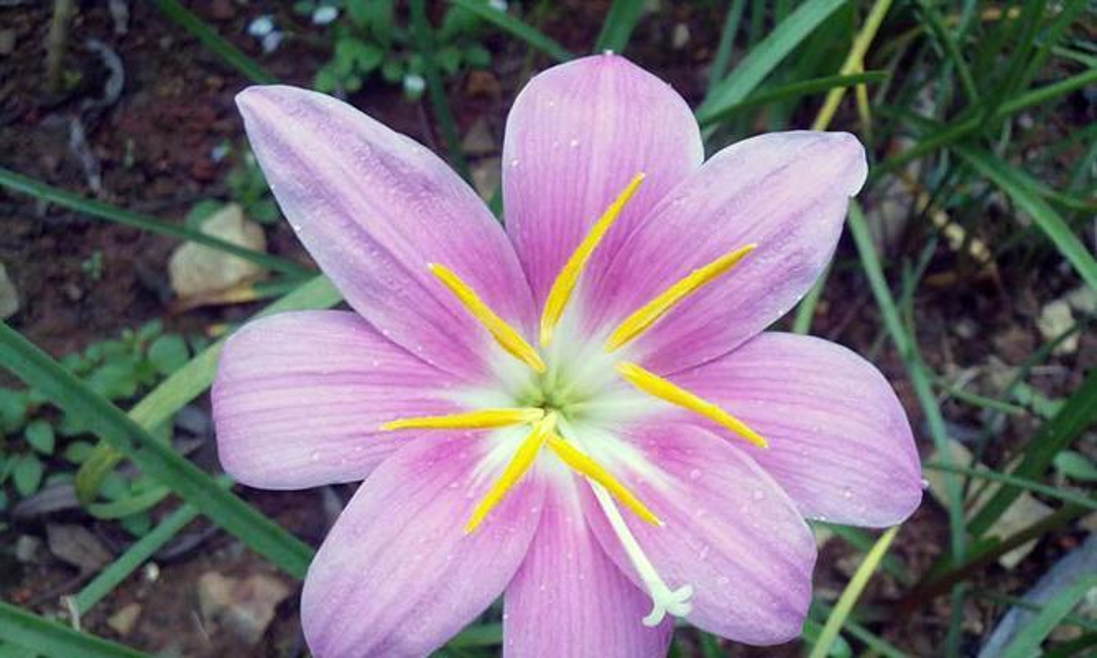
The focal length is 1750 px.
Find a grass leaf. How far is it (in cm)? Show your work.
Position in the image: (191, 385)
Edge pixels: (76, 481), (326, 277)
Span in pixels = sqrt((326 - 76)^2 + (481 - 277)^2) = 323 px
True span ≈ 3.5 cm
Depth = focal length * true span / span in pixels = 1750 * 3.5 / 323 = 19.0 cm
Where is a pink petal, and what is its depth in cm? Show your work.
Position in the image: (385, 221)
Edge pixels: (254, 89), (527, 329)
Span in pixels = sqrt((527 - 254)^2 + (329 - 89)^2) = 363 px
True span ≈ 3.4 cm
Depth = focal length * true span / span in pixels = 1750 * 3.4 / 363 = 16.4 cm
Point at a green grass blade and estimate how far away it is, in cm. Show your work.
Position in the image: (911, 367)
Edge pixels: (852, 203), (961, 558)
Span in pixels = sqrt((961 - 852)^2 + (558 - 203)^2) = 371 px
True span ≈ 4.9 cm
Depth = focal length * true span / span in pixels = 1750 * 4.9 / 371 = 23.1 cm
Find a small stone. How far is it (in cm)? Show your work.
Position in the image: (214, 262)
Edge pixels: (175, 291), (254, 222)
Span in pixels = sqrt((254 - 175)^2 + (291 - 222)^2) = 105 px
True span ≈ 1.5 cm
Depth = focal length * true span / span in pixels = 1750 * 1.5 / 105 = 25.0 cm
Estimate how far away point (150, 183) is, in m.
0.253
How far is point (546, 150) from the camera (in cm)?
16.9
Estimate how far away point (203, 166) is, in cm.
25.5
